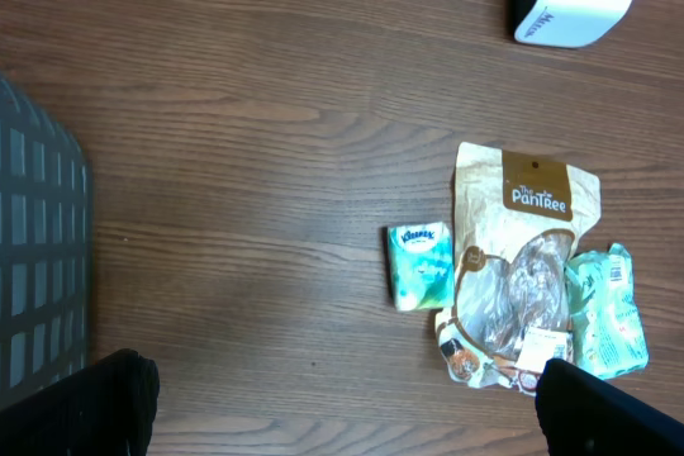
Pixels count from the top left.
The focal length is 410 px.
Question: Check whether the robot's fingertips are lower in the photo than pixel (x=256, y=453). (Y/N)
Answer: N.

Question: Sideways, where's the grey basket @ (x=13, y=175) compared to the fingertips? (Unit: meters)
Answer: My estimate is 0.164m left.

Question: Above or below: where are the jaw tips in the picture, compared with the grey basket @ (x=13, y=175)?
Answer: The jaw tips appear below the grey basket @ (x=13, y=175) in the picture.

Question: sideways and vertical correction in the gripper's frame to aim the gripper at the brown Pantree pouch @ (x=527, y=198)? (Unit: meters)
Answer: Move the gripper 0.171m right and 0.070m down.

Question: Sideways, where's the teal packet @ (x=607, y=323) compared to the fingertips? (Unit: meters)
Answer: My estimate is 0.254m right.

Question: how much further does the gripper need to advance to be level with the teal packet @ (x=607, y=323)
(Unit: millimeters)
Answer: 242mm more.

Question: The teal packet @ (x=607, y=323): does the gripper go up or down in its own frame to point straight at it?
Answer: It's down in the gripper's frame.

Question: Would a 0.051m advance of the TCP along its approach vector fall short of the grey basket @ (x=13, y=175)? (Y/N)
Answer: Y

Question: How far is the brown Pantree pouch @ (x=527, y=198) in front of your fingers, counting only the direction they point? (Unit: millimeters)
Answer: Around 285mm to go.

